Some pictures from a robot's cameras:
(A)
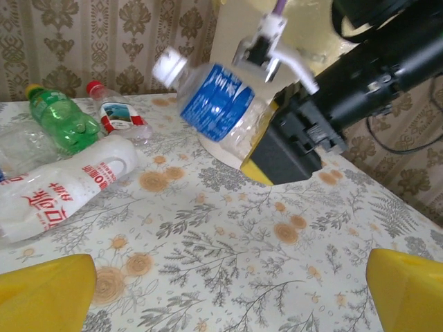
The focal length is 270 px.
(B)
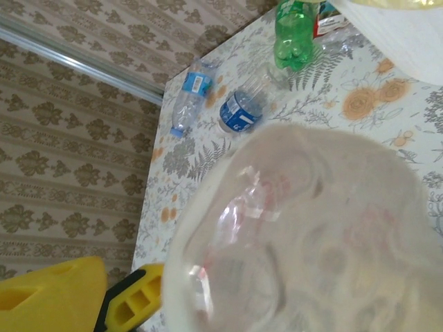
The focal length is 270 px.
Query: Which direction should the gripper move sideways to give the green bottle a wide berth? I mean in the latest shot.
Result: Left.
